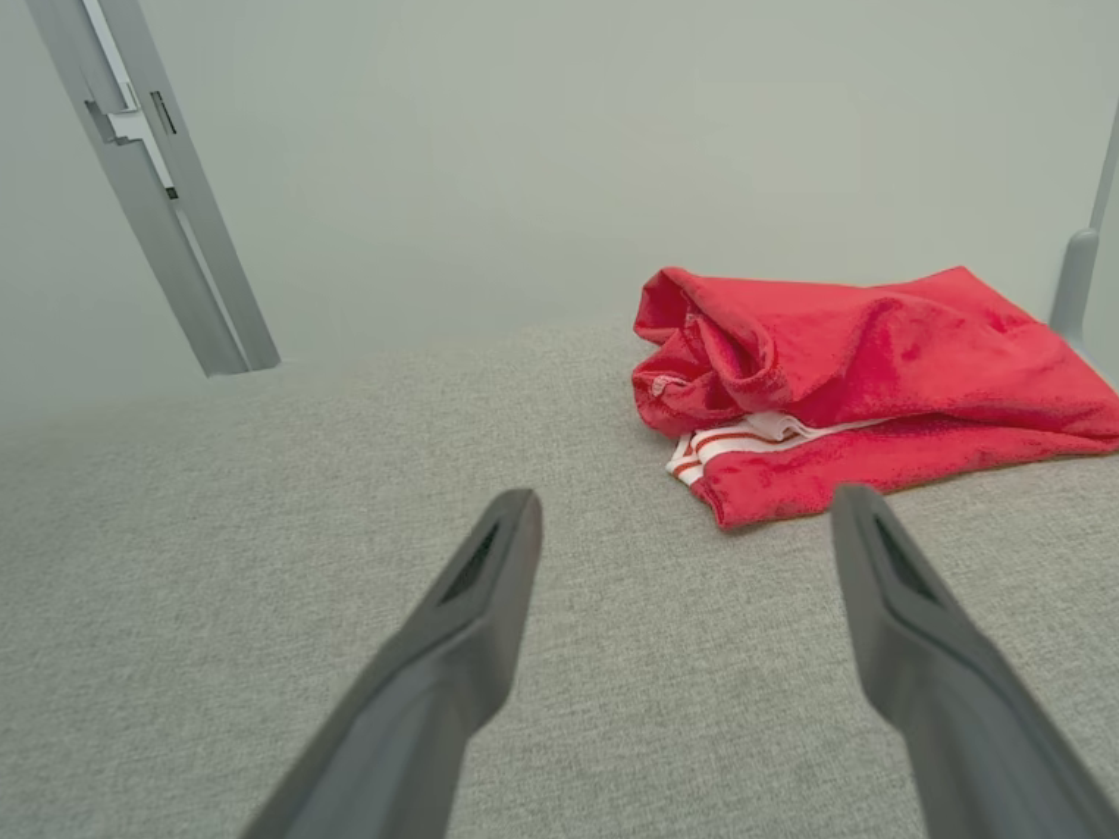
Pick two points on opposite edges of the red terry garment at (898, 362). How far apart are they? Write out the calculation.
Real size ≈ 20.4 cm
Opposite edges: (637, 409), (1055, 335)
Size in the image = sqrt((1055 - 637)^2 + (409 - 335)^2) = 424 px
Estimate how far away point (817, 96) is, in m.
0.73
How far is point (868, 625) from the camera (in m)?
0.09
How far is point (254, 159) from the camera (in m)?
0.65
